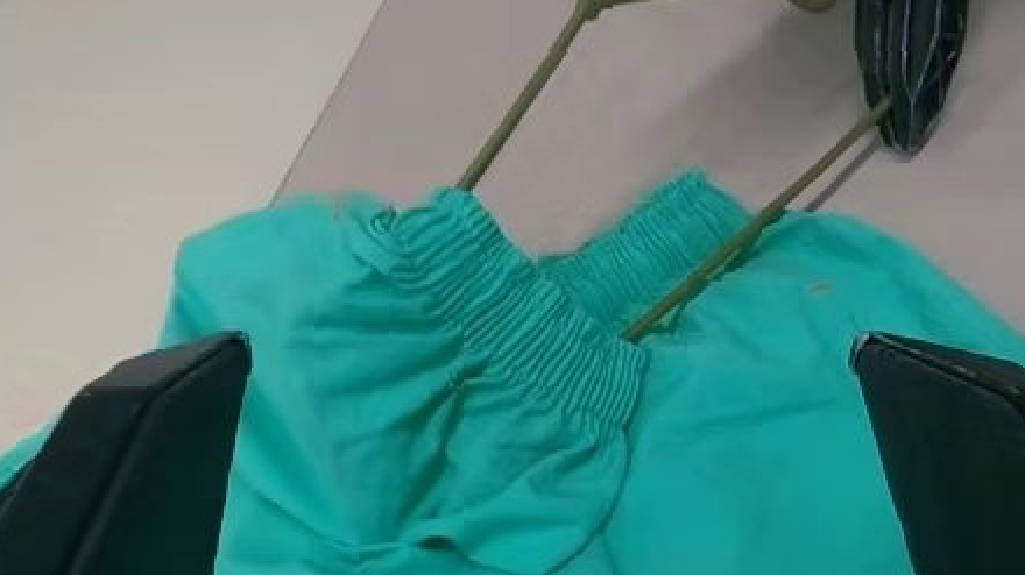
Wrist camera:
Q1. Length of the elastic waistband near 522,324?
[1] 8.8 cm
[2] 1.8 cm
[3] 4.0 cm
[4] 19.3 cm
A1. [1] 8.8 cm

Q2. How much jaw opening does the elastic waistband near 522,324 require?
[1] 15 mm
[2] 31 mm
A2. [2] 31 mm

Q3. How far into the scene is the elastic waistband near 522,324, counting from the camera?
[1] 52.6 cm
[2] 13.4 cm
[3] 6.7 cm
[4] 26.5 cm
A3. [4] 26.5 cm

